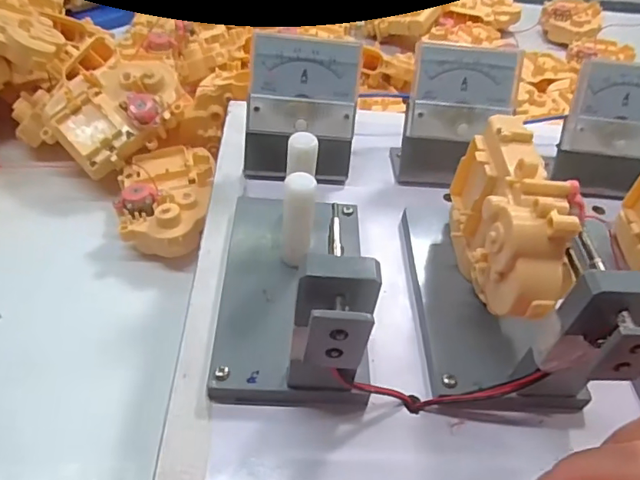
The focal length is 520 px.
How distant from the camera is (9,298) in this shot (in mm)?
325

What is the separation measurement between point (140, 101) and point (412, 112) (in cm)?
19.7

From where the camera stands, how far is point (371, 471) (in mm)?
207

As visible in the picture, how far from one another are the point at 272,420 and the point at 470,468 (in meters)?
0.083

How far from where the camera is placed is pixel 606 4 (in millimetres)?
830

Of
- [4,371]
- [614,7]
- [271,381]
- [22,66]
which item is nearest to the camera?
[271,381]

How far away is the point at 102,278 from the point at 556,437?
0.282 metres

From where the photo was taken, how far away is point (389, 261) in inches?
11.32

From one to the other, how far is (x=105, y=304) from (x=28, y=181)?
0.145 m

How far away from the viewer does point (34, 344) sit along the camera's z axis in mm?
308

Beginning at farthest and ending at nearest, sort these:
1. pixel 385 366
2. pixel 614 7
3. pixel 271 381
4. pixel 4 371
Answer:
1. pixel 614 7
2. pixel 4 371
3. pixel 385 366
4. pixel 271 381

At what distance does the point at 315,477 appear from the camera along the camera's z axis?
0.203 meters

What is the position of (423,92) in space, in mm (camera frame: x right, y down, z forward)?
(63, -90, 314)

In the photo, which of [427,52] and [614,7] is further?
[614,7]

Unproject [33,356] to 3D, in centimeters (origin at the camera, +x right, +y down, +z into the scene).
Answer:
(-16.8, 6.8, 30.3)

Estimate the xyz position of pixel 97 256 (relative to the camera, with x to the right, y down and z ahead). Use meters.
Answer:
(-0.153, 0.011, 0.356)

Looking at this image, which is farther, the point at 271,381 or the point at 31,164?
the point at 31,164

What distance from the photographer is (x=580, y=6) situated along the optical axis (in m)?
0.682

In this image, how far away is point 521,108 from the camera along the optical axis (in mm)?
498

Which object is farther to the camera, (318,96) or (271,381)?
(318,96)

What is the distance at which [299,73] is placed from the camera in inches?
11.87

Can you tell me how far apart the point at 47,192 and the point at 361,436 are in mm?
314
